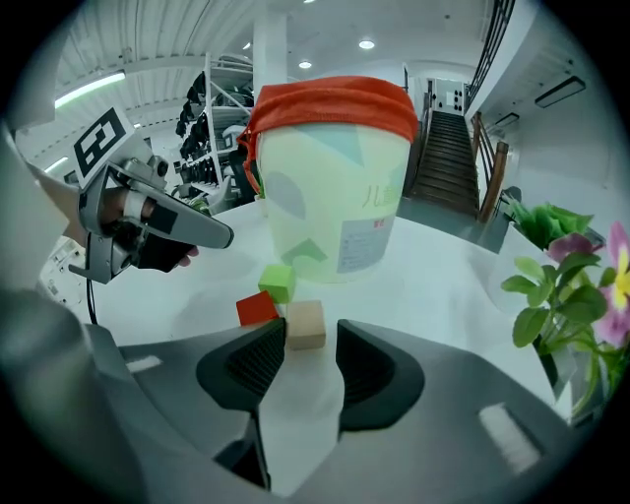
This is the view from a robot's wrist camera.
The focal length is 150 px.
camera to the point at (421, 312) distance pls
Give it in inches. 5.1
Tell me whether the point at (239, 173) is closer to the camera than the point at (321, 356). Return a boolean. False
Please determine how far apart the point at (415, 198) and the point at (239, 173) are. Give it in inches. 100.6
Length of the straight line joining the point at (321, 356) and the point at (327, 209) (inches)? 4.8
Check if the point at (327, 209) is closer to camera than the point at (415, 198). Return a boolean. True
What depth would a depth sensor at the camera report for the point at (356, 378) (inches)? 3.0
